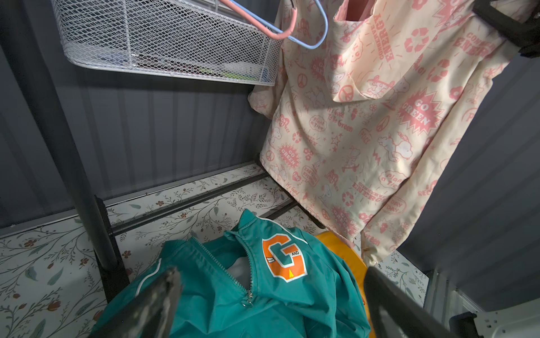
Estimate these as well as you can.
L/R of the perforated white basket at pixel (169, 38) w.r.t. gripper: left
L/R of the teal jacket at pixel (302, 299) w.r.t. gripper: right
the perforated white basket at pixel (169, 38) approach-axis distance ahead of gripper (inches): 11.9
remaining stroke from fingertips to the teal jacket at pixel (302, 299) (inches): 4.4
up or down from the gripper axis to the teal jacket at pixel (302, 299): down
